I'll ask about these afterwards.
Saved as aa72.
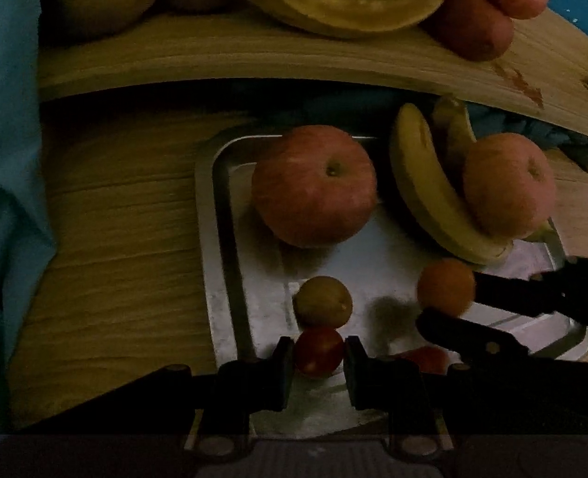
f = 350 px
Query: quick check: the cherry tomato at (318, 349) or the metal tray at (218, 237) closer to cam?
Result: The cherry tomato.
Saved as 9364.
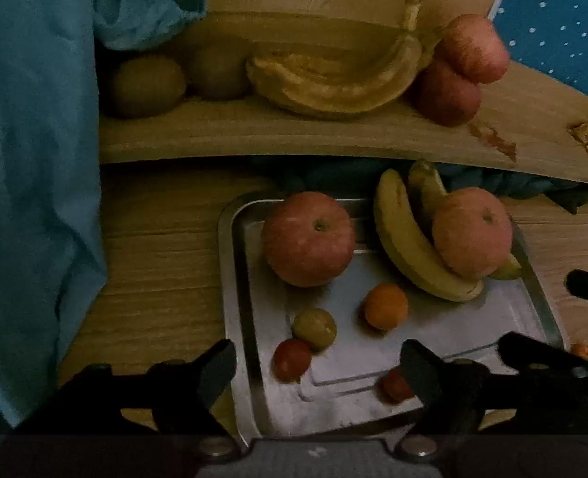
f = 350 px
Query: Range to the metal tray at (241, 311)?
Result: 23 centimetres.
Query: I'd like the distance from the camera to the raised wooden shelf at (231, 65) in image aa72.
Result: 18 centimetres.
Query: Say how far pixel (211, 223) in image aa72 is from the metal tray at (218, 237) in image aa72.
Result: 1 centimetre.
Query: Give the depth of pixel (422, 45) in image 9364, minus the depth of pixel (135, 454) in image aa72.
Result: 20 centimetres.
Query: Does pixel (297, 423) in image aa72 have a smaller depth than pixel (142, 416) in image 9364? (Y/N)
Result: Y.
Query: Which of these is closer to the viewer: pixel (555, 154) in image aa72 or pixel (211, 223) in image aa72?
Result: Pixel (211, 223) in image aa72.
